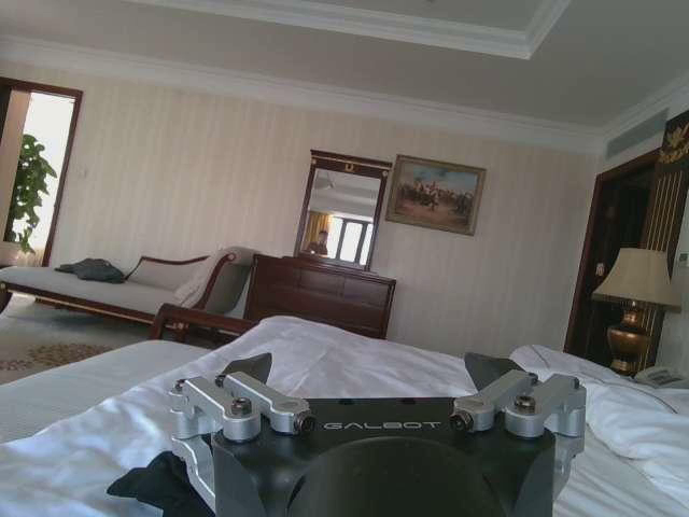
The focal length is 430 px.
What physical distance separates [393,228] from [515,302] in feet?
4.02

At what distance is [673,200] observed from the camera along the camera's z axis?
2.53 m

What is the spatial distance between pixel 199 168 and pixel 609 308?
367.6 cm

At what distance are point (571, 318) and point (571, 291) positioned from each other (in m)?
0.24

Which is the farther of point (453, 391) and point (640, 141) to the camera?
point (640, 141)

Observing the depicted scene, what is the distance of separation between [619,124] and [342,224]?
2.36m

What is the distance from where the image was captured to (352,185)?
3.75 meters

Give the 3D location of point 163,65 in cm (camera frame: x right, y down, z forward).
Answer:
(-170.0, -184.9, 393.3)

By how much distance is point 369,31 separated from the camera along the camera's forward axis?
110.82 inches

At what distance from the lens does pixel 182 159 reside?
3.91 metres

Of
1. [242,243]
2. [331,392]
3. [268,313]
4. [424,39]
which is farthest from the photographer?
[242,243]

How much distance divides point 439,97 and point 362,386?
3118 mm

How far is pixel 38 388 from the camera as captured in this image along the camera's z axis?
108.6 cm

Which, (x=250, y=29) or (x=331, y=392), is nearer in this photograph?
(x=331, y=392)

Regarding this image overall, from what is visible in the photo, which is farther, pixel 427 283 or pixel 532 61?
pixel 427 283

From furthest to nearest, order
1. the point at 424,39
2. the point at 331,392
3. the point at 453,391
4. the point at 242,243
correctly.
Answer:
1. the point at 242,243
2. the point at 424,39
3. the point at 453,391
4. the point at 331,392

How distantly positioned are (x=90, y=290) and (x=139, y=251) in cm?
76.0

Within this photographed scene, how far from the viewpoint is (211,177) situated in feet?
12.76

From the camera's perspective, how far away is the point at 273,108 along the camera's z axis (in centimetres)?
385.8

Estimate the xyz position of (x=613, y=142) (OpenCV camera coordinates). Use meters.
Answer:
(2.185, -0.983, 3.430)

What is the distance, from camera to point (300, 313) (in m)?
3.34

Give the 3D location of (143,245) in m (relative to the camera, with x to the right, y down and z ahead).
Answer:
(-1.867, -0.169, 3.915)

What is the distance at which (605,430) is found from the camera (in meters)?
0.96
